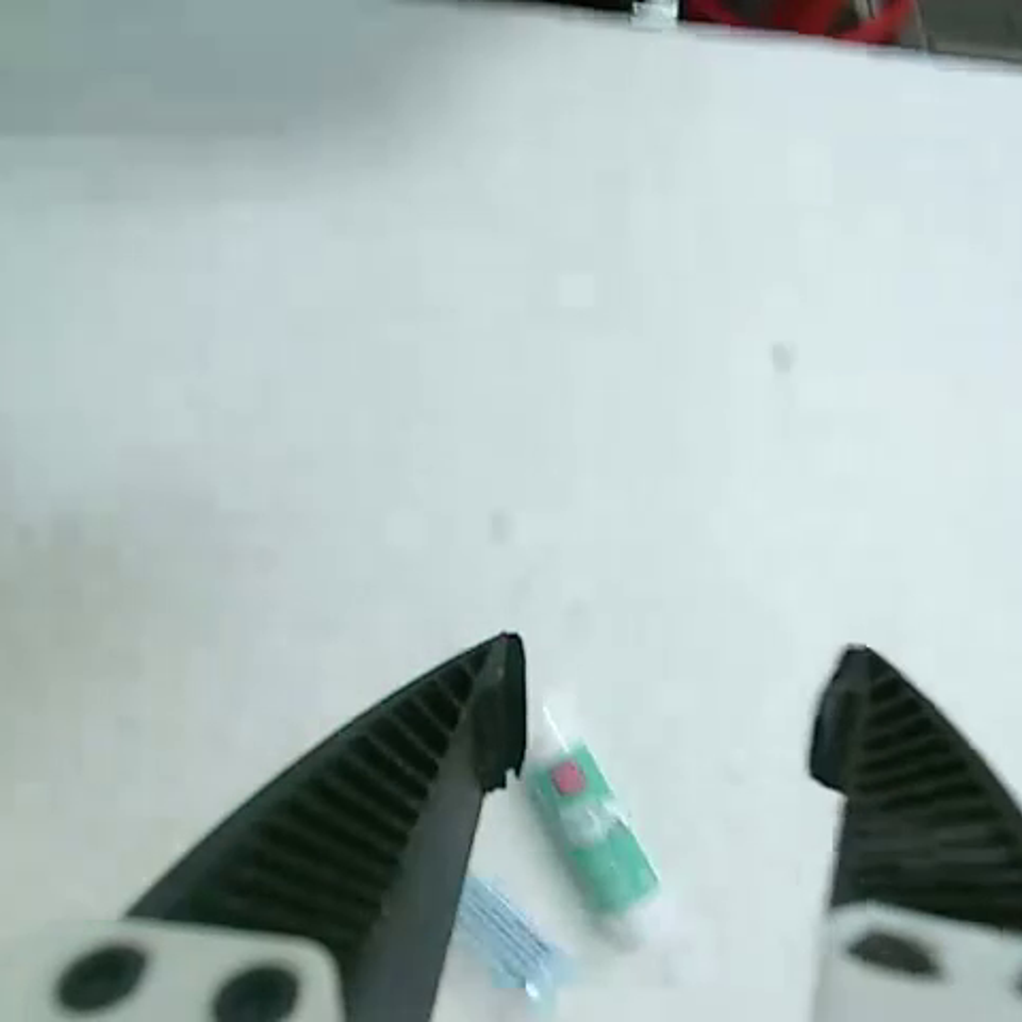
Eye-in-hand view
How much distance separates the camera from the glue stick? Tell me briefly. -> 28.1 cm or so.
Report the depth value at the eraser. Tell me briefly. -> It's roughly 27.1 cm from the lens.
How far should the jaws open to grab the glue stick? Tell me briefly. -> 2.3 cm, roughly.
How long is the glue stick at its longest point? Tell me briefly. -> About 7.0 cm, I think.
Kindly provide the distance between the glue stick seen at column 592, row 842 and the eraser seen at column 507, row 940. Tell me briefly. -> Around 3.5 cm, point to point.
